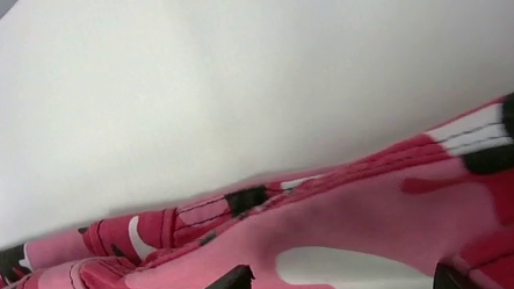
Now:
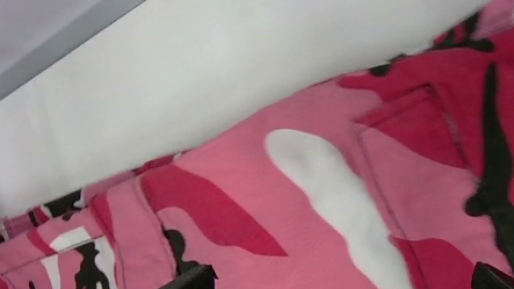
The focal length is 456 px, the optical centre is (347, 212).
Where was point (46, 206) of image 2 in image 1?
out of view
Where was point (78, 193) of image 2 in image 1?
[21, 249]
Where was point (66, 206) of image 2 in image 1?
[12, 262]
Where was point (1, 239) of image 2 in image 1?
out of view
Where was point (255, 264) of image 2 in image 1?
out of view
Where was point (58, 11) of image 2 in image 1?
out of view
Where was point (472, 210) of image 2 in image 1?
out of view
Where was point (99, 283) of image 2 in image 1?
out of view
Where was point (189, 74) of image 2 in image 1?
[136, 87]
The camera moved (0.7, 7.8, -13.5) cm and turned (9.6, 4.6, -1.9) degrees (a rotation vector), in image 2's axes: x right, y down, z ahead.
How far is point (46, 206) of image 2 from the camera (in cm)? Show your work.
In image 1: out of view, so can't triangulate
Estimated depth ~ 41.4 cm
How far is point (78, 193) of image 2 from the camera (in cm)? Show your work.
In image 1: (21, 249)
Lens distortion: small
With the camera's turn undone = (21, 249) rotated by (-9.6, -4.6, 1.9) degrees = (-51, 320)
Parallax in x = -51 - 78 = -129 px
Pixels from centre = -51 - 347 = -398 px
Depth = (focal length * move right - pixels from centre * move ahead) / parallax = (456 * 0.7 - (-398) * (-13.5)) / (-129) = (319.2 - 5373) / (-129) = -5053.8 / (-129) = 39.2 cm
